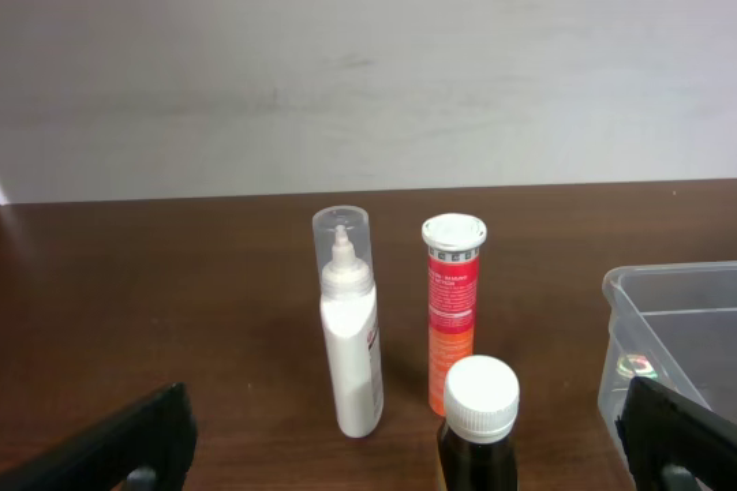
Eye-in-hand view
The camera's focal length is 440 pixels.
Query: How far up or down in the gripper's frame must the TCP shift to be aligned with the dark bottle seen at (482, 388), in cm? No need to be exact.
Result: The up/down offset of the dark bottle seen at (482, 388) from the tool axis, in the gripper frame, is 6 centimetres down.
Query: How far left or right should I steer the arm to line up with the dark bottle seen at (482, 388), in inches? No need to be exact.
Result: For the dark bottle seen at (482, 388): 1 inch to the right.
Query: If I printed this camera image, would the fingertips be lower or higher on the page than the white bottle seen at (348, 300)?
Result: In the camera image, the fingertips appear lower than the white bottle seen at (348, 300).
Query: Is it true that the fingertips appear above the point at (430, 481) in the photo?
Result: Yes.
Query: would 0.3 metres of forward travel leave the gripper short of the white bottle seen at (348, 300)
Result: No.
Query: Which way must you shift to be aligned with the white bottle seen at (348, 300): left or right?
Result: Left.
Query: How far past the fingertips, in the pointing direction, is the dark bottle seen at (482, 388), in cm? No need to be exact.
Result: The dark bottle seen at (482, 388) is 6 centimetres ahead.
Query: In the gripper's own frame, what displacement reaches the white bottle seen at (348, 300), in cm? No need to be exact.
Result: The TCP reaches the white bottle seen at (348, 300) after a tool-frame translation of 3 centimetres to the left, 6 centimetres down and 13 centimetres forward.
